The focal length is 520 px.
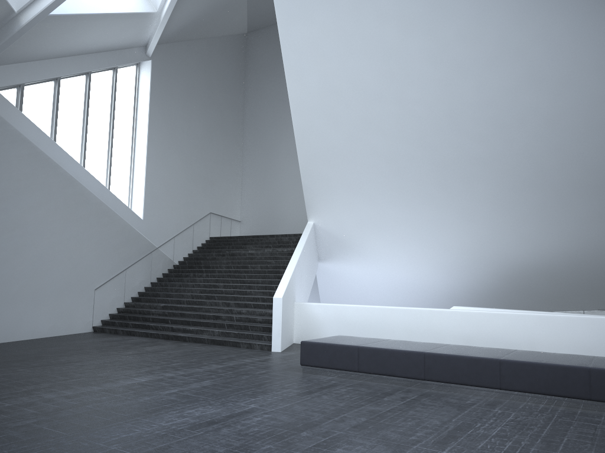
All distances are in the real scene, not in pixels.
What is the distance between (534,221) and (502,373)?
6337 mm

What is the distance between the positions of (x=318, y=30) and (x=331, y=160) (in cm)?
410

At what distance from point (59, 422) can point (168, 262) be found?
14.5m

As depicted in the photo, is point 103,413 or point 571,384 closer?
point 103,413

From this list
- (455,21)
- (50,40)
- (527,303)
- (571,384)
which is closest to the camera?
(571,384)

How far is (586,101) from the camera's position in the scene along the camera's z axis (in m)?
10.00

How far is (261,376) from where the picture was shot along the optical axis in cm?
896

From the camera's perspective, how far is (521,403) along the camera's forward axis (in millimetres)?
7317

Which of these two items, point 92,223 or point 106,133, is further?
point 106,133

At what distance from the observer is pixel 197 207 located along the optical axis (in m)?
22.3

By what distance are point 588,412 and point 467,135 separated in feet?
22.6

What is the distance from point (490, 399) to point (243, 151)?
2134 centimetres

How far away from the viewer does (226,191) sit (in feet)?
82.5

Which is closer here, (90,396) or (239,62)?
(90,396)

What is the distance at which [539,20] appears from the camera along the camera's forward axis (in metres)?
9.40

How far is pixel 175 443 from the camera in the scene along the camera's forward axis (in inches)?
204

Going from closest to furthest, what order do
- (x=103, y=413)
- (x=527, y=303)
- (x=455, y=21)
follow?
1. (x=103, y=413)
2. (x=455, y=21)
3. (x=527, y=303)

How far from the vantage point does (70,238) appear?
15.0m

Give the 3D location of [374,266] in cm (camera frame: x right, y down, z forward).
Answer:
(248, 138, 1811)

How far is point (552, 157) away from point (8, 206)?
12783 millimetres

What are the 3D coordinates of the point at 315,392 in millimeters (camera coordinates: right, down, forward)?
(188, 2460, 7750)

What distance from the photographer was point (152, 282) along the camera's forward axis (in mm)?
18799

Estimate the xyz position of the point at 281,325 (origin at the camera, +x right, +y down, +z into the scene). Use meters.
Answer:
(-0.49, 2.32, 12.26)
